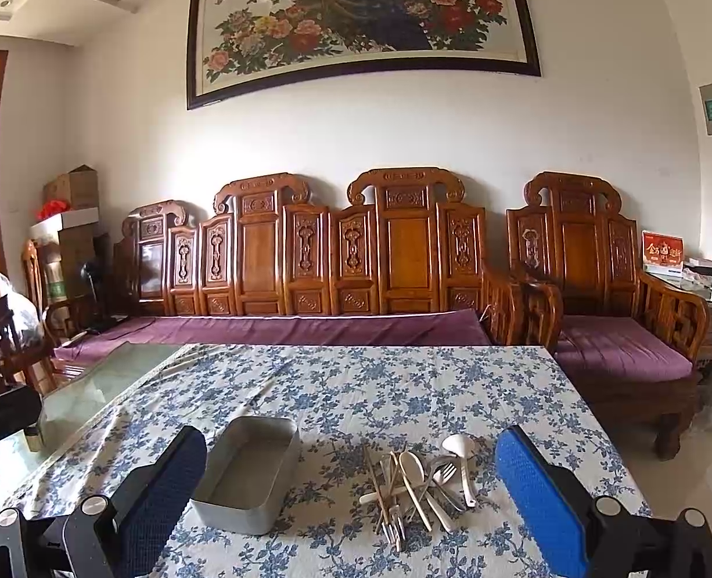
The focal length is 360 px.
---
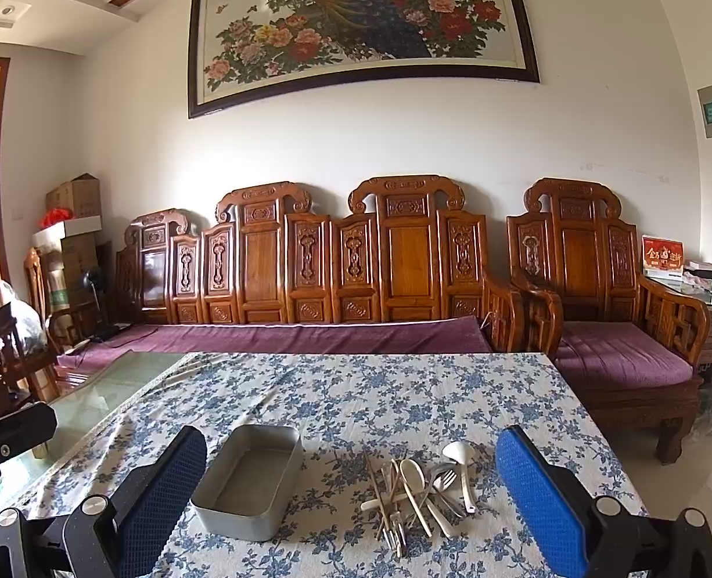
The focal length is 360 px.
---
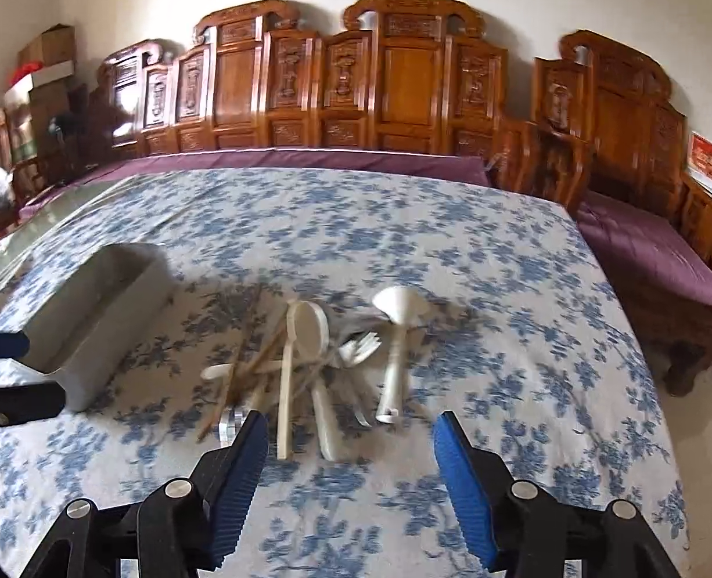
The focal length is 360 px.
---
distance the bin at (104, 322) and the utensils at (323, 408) 0.7 feet.
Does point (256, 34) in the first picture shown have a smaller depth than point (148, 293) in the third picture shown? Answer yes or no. No.
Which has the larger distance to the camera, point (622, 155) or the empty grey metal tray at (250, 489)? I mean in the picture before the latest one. Point (622, 155).
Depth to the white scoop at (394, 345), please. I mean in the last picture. 1.0 feet.
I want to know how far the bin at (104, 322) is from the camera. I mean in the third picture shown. 0.9 feet.
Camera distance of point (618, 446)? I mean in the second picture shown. 2.8 feet.
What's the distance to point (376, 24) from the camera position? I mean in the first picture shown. 4.6 feet.
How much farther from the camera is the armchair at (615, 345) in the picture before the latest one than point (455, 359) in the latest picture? 2.5 feet.
